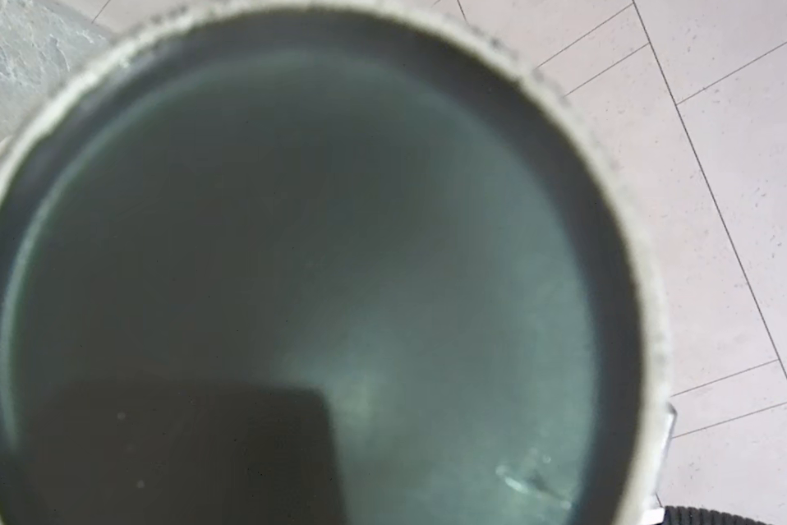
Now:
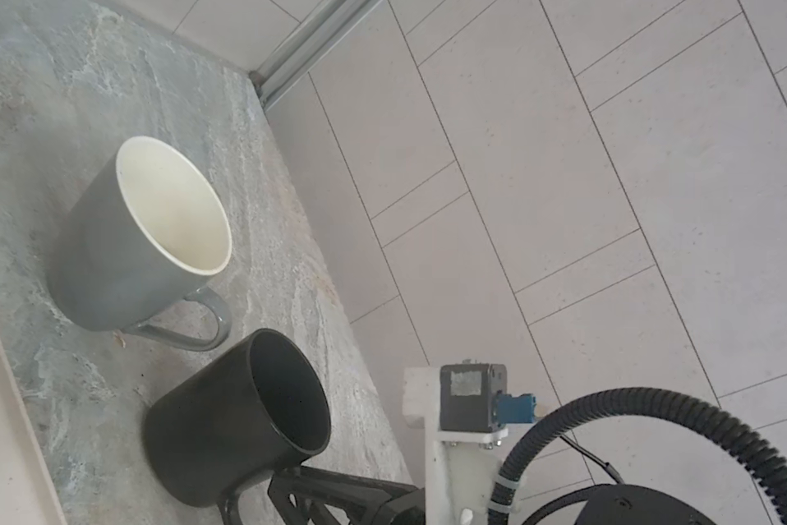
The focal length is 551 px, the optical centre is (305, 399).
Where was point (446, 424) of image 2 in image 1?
moved
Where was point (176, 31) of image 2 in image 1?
[95, 20]
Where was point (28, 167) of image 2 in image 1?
out of view
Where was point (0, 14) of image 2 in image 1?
out of view
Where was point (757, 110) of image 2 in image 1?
[662, 138]
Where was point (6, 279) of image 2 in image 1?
out of view
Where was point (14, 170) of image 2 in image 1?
out of view
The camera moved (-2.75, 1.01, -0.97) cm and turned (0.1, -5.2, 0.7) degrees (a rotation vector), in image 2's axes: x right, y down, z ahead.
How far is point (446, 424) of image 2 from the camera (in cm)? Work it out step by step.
Match in image 1: it moved, so can't triangulate
Depth by eye ~ 28.7 cm
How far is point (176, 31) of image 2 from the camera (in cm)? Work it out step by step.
Match in image 1: (95, 20)
Lens distortion: small, but non-square pixels can throw off triangulation
Depth by eye ~ 59.0 cm
